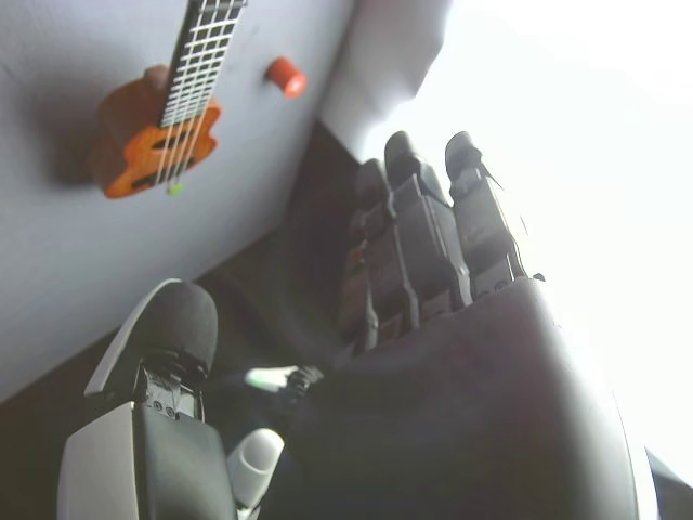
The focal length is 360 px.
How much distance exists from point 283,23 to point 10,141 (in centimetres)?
25.9

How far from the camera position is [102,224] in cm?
39.9

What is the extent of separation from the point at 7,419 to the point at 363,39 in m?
0.783

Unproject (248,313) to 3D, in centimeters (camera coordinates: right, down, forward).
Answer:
(-26.0, 7.9, 76.0)

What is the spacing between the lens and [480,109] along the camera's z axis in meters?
0.433

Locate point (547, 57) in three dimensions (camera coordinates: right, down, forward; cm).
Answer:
(18.0, -22.3, 36.0)

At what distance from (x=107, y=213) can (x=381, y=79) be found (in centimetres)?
36.1

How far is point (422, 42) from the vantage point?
0.395 m

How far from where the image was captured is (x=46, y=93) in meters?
0.245

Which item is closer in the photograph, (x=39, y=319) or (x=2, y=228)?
(x=2, y=228)

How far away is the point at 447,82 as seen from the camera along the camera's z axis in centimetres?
42.3

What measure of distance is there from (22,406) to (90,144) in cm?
52.8

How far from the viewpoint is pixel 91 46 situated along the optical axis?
243 millimetres

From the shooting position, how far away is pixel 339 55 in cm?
47.1

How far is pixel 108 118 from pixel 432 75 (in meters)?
0.336

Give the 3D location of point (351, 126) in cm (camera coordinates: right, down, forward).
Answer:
(-3.0, -23.5, 55.6)

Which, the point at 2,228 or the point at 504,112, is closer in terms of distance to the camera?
the point at 2,228

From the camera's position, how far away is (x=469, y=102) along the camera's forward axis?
1.413 feet

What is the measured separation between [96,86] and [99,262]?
25.9 cm

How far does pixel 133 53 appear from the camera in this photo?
270 mm
